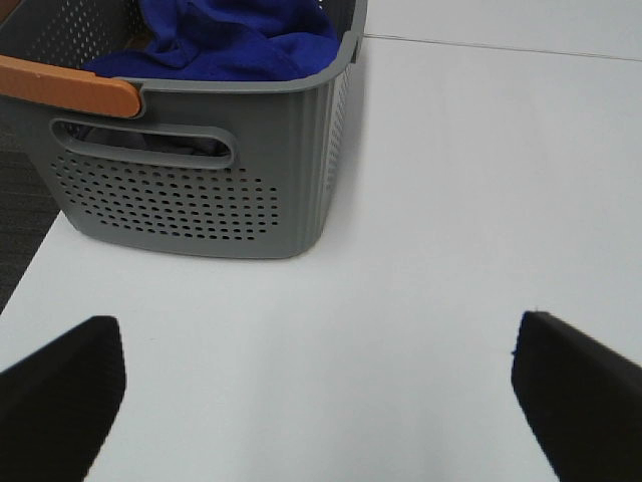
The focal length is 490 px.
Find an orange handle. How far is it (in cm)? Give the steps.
Position in the image: (65, 85)
Edges: (65, 109), (73, 68)
Size in pixels = sqrt((73 - 65)**2 + (109 - 68)**2) = 42 px
True size ~ 2.5 cm
Distance = focal length * true size / size in pixels = 490 * 2.5 / 42 = 29.2 cm
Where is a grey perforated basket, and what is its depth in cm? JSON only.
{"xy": [200, 190], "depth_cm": 35.8}
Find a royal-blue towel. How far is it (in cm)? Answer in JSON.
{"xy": [236, 39], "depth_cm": 49.4}
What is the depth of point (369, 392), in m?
0.367
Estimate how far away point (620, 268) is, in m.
0.451
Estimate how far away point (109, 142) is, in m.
0.338
